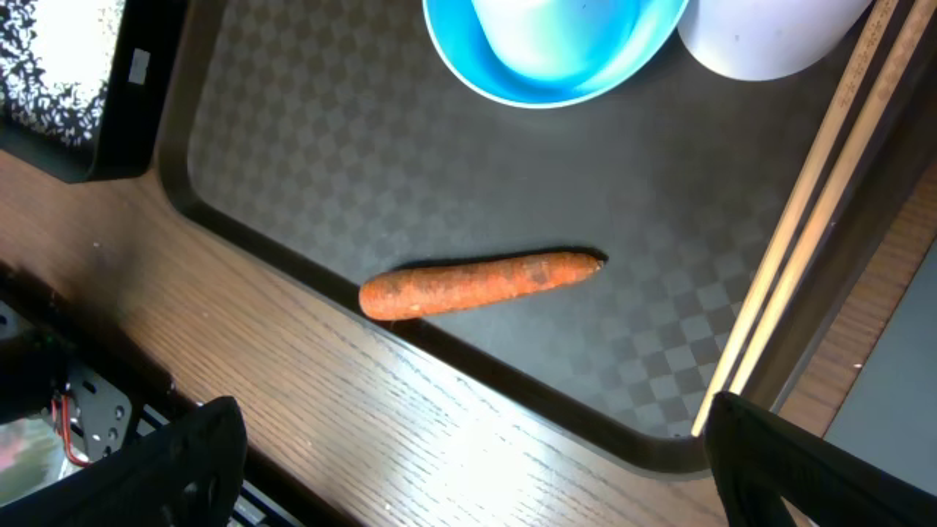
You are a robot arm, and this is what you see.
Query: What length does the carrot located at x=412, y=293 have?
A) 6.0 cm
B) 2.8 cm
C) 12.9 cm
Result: C) 12.9 cm
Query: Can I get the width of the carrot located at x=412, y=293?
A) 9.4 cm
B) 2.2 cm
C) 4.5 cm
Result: B) 2.2 cm
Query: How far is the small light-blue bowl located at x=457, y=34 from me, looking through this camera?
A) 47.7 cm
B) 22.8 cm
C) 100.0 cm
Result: B) 22.8 cm
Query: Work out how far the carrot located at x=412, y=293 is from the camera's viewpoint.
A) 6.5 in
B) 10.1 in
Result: B) 10.1 in
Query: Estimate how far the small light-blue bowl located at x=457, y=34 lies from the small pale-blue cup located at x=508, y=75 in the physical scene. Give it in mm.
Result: 31 mm
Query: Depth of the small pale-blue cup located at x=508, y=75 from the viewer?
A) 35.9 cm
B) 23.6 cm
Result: B) 23.6 cm
